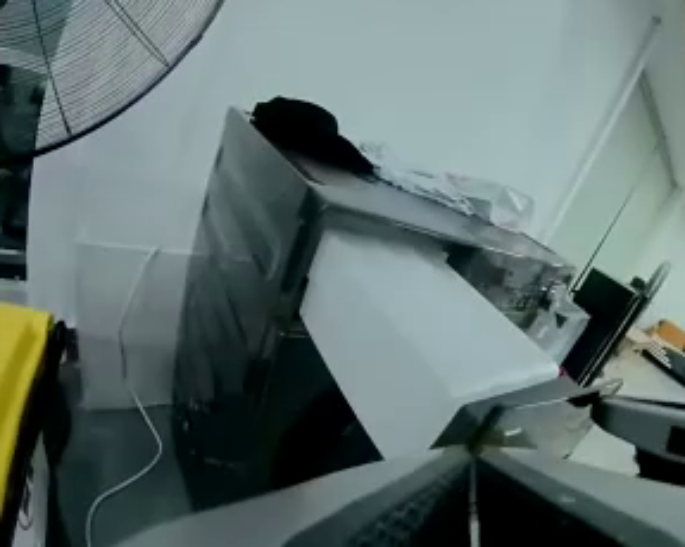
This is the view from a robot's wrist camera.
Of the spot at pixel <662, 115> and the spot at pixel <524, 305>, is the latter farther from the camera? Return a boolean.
False
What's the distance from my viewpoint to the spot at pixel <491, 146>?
Roughly 1.37 metres.
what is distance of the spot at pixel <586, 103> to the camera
Roughly 1.52 metres.
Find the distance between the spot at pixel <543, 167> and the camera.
Roughly 1.63 metres.
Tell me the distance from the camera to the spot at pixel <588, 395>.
Roughly 0.22 metres.
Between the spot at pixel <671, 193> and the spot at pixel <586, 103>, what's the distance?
Roughly 3.57 metres.
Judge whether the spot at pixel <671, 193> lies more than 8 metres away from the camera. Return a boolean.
False
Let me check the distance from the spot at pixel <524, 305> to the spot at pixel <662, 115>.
Roughly 3.30 metres.
